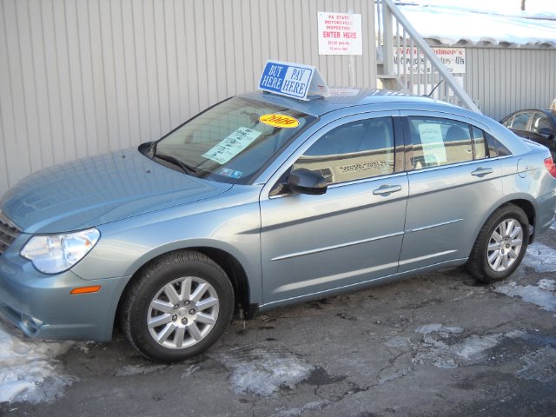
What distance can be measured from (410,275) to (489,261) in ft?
2.87

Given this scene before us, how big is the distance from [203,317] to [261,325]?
75 cm

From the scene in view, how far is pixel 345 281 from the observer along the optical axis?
4945mm

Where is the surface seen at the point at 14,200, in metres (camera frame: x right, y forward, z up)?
(-1.74, 4.63, 0.05)

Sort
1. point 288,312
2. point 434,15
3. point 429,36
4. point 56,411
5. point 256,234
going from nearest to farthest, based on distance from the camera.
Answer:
1. point 56,411
2. point 256,234
3. point 288,312
4. point 429,36
5. point 434,15

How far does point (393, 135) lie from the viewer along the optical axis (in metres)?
5.18

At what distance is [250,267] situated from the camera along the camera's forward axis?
447 cm

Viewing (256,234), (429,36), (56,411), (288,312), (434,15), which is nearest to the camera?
(56,411)

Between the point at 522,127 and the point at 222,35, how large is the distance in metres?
5.59

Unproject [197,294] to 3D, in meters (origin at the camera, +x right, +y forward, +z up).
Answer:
(-0.49, 4.29, -0.52)

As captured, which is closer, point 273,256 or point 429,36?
point 273,256

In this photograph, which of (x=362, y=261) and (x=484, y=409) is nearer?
(x=484, y=409)

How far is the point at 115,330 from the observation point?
4.77 metres

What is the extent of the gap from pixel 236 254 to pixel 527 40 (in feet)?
41.0

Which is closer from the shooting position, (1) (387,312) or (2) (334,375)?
(2) (334,375)

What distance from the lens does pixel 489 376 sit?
4320mm

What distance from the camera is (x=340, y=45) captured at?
909 cm

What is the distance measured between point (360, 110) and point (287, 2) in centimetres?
397

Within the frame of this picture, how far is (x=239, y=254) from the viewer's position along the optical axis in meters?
4.40

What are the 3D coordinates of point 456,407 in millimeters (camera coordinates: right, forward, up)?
(1001, 3947, -1114)

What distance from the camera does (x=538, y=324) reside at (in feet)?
16.9

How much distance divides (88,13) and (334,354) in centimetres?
470

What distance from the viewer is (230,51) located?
27.0ft
